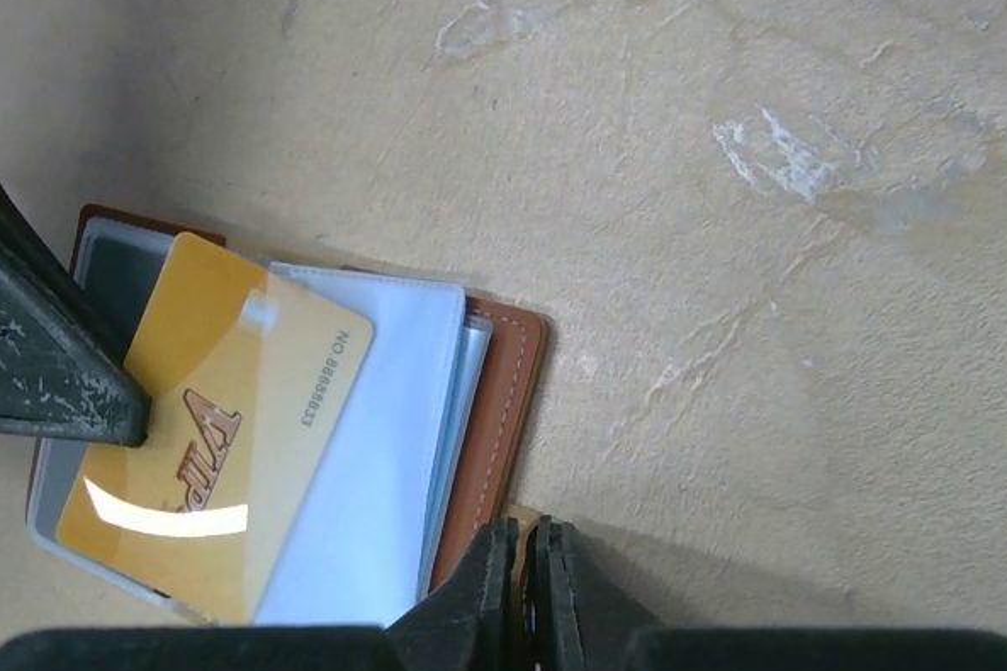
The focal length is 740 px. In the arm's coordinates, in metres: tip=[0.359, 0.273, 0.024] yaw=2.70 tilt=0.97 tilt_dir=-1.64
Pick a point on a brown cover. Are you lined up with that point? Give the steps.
Brown cover: pixel (518, 327)
Spot straight below the gripper: (552, 505)
Gap right in the picture ≈ -0.007 m
Gap up in the picture ≈ 0.038 m
Picture right, in the arm's axes = (cos(yaw), sin(yaw)) = (cos(2.70), sin(2.70)) = (-0.904, 0.427)
Picture up, in the arm's axes = (-sin(yaw), cos(yaw)) = (-0.427, -0.904)
Move = gap right × picture right + gap up × picture up = -0.007 × (-0.904, 0.427) + 0.038 × (-0.427, -0.904) = (-0.010, -0.037) m
Target = tip + move = (0.359, 0.273) + (-0.010, -0.037) = (0.349, 0.236) m
Length of the move = √((-0.010)² + (-0.037)²) = 0.038 m
Lined up (within 0.02 m)? 0.038 ≥ 0.02, so no
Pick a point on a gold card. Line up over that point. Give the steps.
Gold card: pixel (248, 350)
Spot straight below the gripper: (552, 505)
Gap right in the picture ≈ -0.073 m
Gap up in the picture ≈ 0.035 m
Picture right, in the arm's axes = (cos(yaw), sin(yaw)) = (cos(2.70), sin(2.70)) = (-0.904, 0.427)
Picture up, in the arm's axes = (-sin(yaw), cos(yaw)) = (-0.427, -0.904)
Move = gap right × picture right + gap up × picture up = -0.073 × (-0.904, 0.427) + 0.035 × (-0.427, -0.904) = (0.051, -0.063) m
Target = tip + move = (0.359, 0.273) + (0.051, -0.063) = (0.410, 0.210) m
Length of the move = √(0.051² + (-0.063)²) = 0.081 m
Lined up before moving (within 0.02 m)? 0.081 ≥ 0.02, so no
